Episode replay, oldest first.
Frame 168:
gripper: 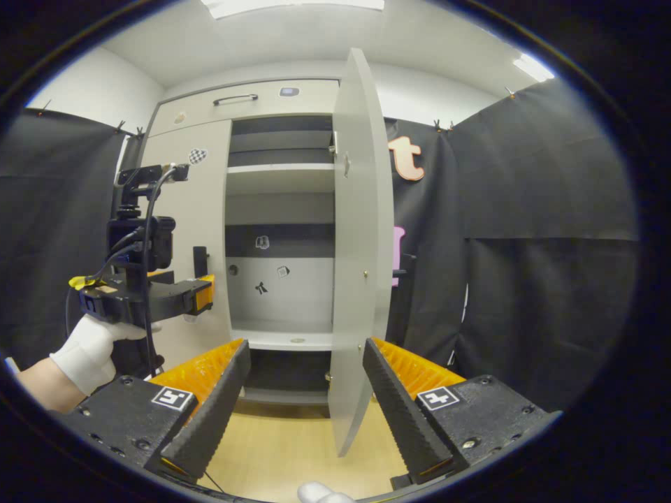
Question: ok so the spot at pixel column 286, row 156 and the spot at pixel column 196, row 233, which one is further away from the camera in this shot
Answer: The spot at pixel column 286, row 156 lies farther out.

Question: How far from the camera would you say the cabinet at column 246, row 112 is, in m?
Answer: 0.40 meters from the camera.

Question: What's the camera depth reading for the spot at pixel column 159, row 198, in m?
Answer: 0.38 meters from the camera.

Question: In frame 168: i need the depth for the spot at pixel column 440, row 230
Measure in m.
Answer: 1.04 meters or so.

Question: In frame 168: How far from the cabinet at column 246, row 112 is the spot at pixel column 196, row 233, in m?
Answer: They're about 0.34 meters apart.

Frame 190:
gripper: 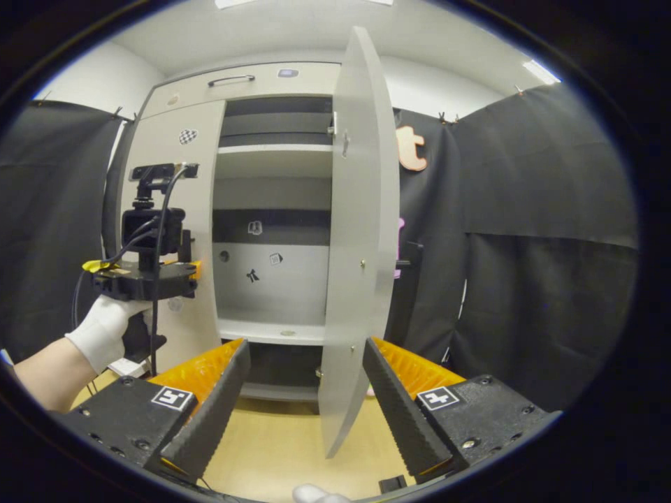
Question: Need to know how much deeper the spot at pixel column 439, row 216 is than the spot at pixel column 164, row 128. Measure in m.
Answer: by 0.68 meters

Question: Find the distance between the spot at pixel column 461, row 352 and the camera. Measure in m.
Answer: Around 0.95 meters.

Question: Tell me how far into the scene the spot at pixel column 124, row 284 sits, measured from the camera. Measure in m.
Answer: It's roughly 0.16 meters from the lens.

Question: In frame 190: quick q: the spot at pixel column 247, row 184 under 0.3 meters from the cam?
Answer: No.

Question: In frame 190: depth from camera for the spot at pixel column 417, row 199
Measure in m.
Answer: It's about 0.97 meters away.

